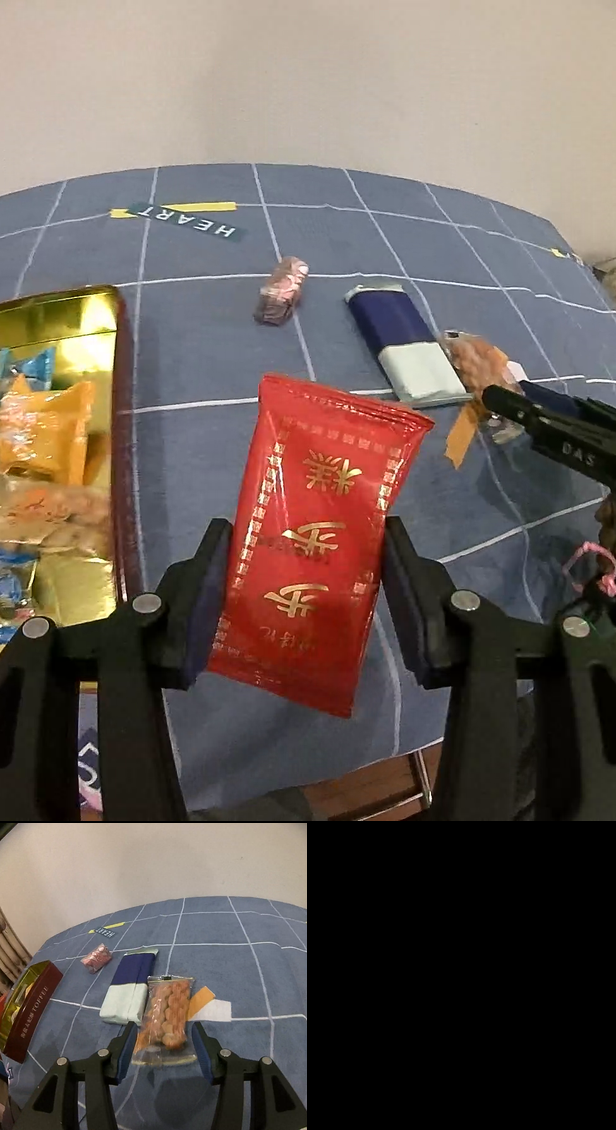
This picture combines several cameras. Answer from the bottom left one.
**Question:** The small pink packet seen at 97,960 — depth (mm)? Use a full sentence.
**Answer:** The small pink packet seen at 97,960 lies at roughly 239 mm from the camera.

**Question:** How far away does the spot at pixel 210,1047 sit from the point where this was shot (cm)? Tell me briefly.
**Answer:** The spot at pixel 210,1047 sits 7.5 cm from the camera.

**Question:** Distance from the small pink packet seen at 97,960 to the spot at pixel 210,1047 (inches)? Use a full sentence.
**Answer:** The actual distance between the spot at pixel 210,1047 and the small pink packet seen at 97,960 is close to 8.7 in.

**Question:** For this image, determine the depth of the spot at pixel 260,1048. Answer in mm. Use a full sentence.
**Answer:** The spot at pixel 260,1048 lies at roughly 92 mm from the camera.

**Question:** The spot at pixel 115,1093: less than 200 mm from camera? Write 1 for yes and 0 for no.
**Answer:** 1

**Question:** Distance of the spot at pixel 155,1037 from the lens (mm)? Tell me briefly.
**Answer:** The spot at pixel 155,1037 sits 120 mm from the camera.

